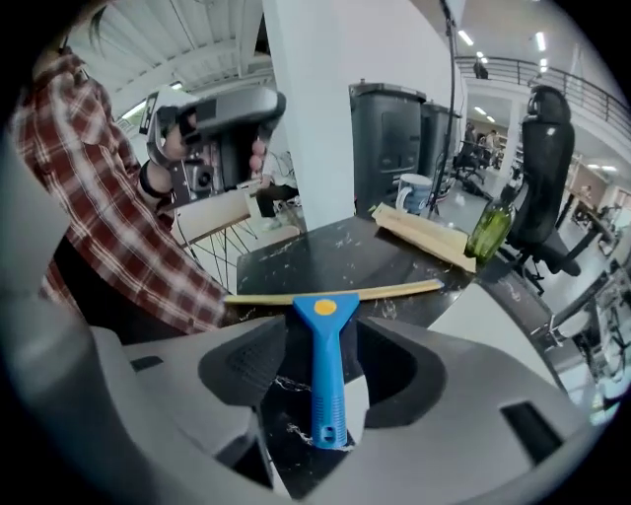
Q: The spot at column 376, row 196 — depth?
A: Approx. 99.0 cm
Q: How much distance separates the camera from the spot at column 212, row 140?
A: Approx. 12.9 cm
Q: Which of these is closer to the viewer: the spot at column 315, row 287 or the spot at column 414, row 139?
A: The spot at column 315, row 287
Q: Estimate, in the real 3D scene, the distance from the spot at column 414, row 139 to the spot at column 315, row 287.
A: Approx. 119.1 cm
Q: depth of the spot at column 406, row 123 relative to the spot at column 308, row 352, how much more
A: Approx. 55.0 cm
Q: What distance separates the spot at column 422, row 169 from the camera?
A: Approx. 113.5 cm
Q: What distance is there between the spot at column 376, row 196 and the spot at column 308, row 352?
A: Approx. 105.8 cm
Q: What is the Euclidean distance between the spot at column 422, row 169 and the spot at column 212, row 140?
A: Approx. 162.0 cm
